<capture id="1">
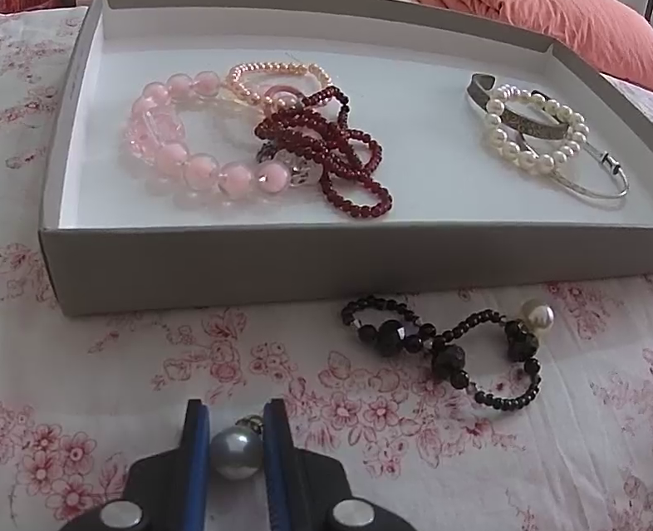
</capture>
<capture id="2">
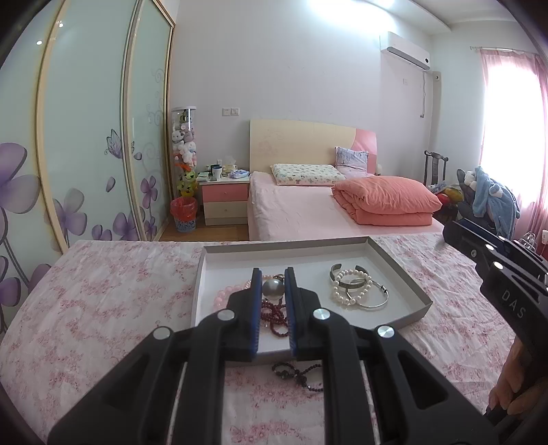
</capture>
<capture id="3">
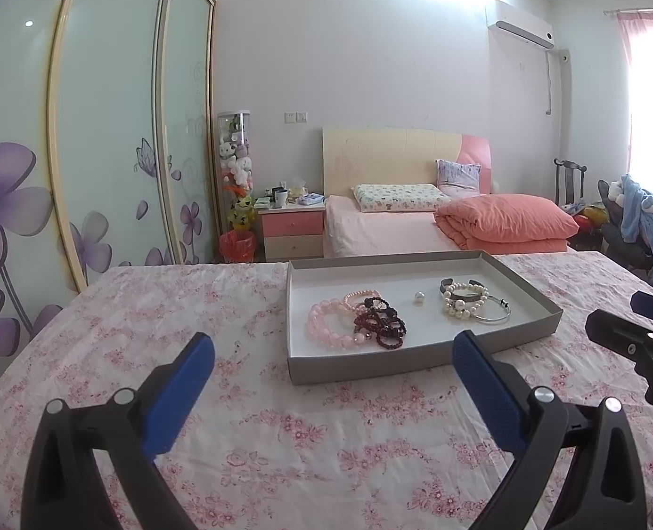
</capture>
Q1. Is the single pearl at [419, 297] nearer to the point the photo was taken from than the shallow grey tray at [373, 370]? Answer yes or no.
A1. no

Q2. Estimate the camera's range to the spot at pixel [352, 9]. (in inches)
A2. about 65 inches

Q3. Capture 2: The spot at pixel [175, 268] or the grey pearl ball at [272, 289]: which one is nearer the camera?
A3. the grey pearl ball at [272, 289]

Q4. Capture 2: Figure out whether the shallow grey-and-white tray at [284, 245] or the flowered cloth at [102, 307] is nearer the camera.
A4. the flowered cloth

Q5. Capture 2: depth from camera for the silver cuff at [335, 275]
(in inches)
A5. about 13 inches

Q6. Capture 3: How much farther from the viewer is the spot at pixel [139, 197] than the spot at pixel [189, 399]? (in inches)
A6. about 41 inches

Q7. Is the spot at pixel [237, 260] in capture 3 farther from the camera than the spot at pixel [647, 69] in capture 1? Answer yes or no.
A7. yes

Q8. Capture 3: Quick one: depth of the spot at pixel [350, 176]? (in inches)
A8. about 86 inches

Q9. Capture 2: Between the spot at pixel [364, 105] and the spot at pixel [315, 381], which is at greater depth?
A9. the spot at pixel [364, 105]

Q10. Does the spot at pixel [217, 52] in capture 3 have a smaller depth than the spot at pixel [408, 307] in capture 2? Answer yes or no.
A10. no

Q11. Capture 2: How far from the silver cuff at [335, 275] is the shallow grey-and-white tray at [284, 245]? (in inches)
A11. about 4 inches

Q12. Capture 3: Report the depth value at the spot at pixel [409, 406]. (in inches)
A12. about 9 inches

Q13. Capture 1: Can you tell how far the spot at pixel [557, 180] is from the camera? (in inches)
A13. about 10 inches

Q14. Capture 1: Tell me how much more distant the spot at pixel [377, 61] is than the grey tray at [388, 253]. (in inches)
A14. about 6 inches

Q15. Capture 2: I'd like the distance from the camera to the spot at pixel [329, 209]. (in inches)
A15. about 55 inches

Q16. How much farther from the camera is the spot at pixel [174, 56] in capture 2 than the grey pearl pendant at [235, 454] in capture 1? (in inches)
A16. 55 inches

